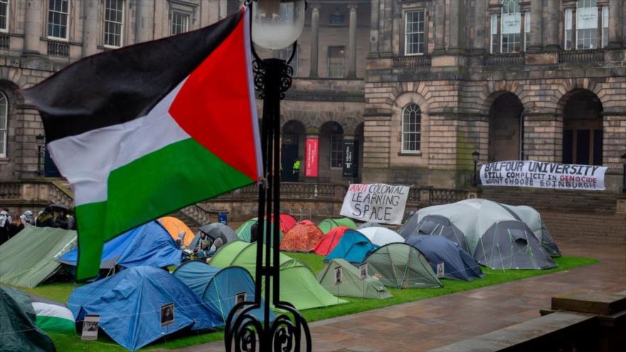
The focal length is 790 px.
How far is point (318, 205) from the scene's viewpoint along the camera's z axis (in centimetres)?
4153

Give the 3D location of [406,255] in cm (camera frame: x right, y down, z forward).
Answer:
(255, 217, 2158)

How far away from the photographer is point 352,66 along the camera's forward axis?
49.7 meters

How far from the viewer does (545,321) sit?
24.1 feet

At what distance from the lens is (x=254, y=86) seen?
625cm

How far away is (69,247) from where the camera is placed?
67.5 ft

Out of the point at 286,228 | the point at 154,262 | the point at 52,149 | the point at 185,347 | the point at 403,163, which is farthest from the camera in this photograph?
the point at 403,163

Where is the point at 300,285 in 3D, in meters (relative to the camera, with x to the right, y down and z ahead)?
(-0.29, 2.53, 18.23)

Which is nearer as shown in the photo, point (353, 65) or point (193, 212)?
point (193, 212)

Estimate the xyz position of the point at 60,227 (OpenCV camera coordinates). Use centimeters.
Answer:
(-749, 152, 2342)

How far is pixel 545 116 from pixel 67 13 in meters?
24.9

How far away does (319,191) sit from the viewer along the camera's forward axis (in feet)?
138

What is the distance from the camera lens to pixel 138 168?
19.3ft

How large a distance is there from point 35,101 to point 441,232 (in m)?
21.7

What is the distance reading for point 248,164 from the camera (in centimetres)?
609

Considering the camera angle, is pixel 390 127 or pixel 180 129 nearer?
pixel 180 129

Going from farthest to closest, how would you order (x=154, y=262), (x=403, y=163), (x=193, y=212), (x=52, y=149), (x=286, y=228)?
1. (x=403, y=163)
2. (x=193, y=212)
3. (x=286, y=228)
4. (x=154, y=262)
5. (x=52, y=149)

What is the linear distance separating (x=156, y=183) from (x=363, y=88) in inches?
1741

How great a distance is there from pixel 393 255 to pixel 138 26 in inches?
977

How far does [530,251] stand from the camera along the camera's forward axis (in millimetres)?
25734

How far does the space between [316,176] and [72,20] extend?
17.5 meters

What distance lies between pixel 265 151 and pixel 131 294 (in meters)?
8.83

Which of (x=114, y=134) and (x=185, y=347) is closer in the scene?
(x=114, y=134)
